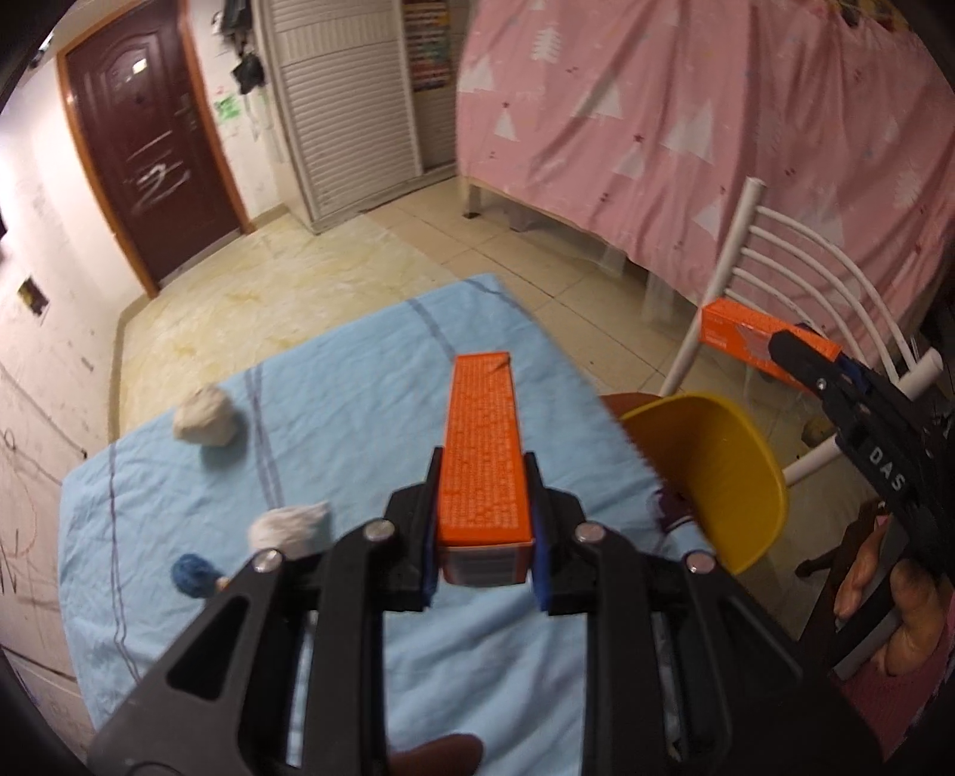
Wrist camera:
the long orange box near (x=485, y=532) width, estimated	2.3 cm
